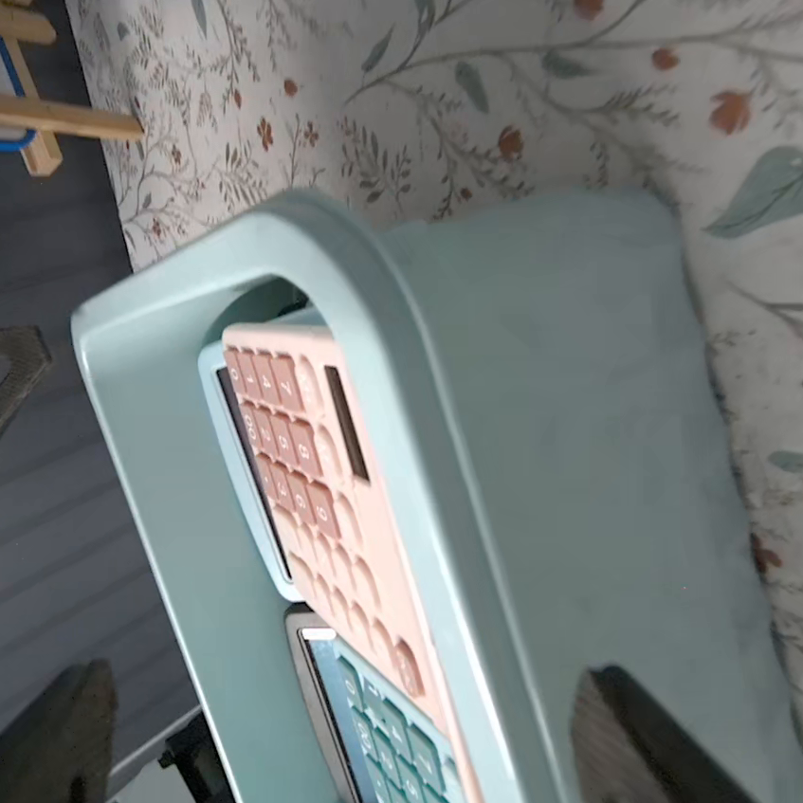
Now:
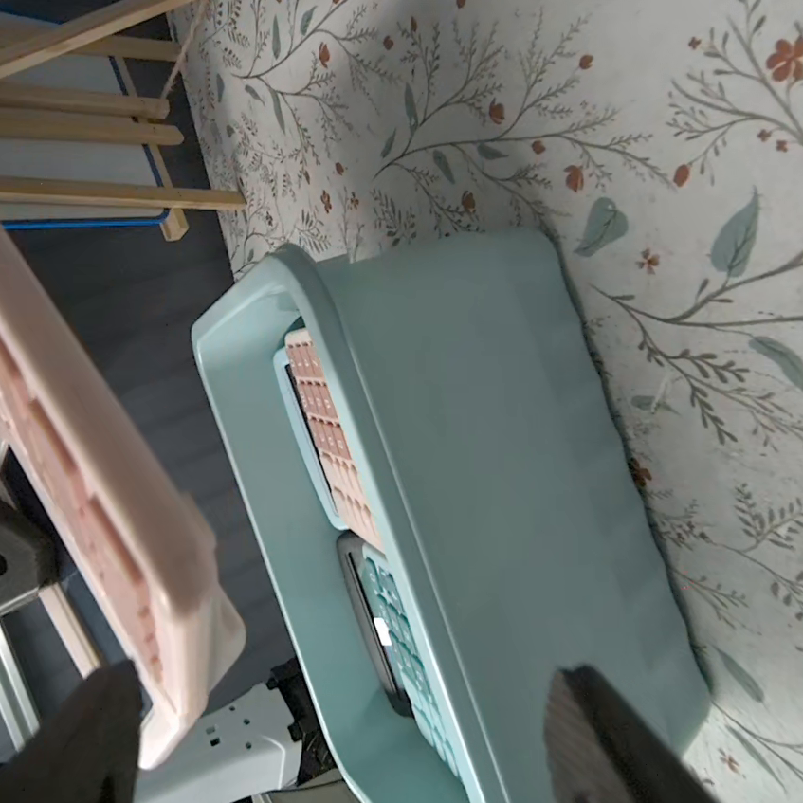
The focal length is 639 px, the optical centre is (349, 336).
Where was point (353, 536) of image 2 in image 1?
[307, 611]
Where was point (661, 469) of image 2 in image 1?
[802, 556]
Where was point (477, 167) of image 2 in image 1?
[536, 89]
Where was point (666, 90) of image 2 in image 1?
out of view
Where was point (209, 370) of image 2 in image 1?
[99, 378]
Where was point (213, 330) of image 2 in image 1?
[111, 321]
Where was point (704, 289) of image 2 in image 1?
out of view
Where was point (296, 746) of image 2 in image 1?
out of view
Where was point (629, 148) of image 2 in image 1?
out of view
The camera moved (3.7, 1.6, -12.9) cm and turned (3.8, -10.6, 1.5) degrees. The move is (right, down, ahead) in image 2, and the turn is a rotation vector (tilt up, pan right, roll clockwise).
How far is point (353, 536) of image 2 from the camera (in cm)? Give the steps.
Match in image 1: (307, 611)
Lens distortion: small, but non-square pixels can throw off triangulation
Estimated depth ≈ 41.1 cm
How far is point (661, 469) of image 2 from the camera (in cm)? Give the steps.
Match in image 1: (802, 556)
Lens distortion: small, but non-square pixels can throw off triangulation
Estimated depth ≈ 30.0 cm
